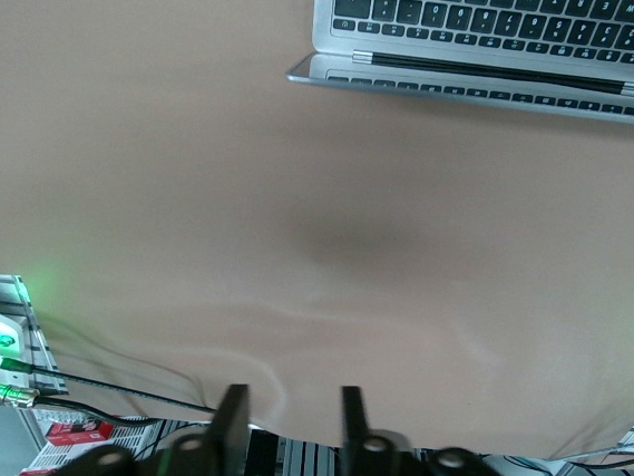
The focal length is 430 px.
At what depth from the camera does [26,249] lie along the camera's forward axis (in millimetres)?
471

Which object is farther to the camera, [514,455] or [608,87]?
[514,455]

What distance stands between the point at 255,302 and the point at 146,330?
15.0 centimetres

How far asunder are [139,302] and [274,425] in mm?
274

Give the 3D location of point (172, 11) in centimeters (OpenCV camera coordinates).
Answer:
(-11.2, -17.5, 33.7)

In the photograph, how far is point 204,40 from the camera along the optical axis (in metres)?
0.347

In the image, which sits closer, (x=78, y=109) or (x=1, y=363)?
(x=78, y=109)

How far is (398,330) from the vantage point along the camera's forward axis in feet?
1.677

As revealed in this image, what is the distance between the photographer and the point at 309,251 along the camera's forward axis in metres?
0.454

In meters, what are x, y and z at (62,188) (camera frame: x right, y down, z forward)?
(-0.252, -0.048, 0.428)

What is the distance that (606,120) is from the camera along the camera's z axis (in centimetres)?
34.7

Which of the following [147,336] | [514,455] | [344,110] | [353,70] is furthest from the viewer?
[514,455]

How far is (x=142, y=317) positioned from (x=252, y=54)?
0.337m

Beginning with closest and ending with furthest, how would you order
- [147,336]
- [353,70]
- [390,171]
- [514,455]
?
[353,70] < [390,171] < [147,336] < [514,455]

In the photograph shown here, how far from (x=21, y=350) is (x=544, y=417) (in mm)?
708

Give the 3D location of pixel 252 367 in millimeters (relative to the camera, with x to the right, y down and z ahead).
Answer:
(-84, 169, 560)

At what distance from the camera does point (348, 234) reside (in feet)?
1.446

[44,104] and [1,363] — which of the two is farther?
[1,363]

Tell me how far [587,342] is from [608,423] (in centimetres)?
18.2

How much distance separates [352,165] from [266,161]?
3.12 inches

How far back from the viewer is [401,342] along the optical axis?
523mm

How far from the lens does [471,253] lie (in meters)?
0.447

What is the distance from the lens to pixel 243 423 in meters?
0.153
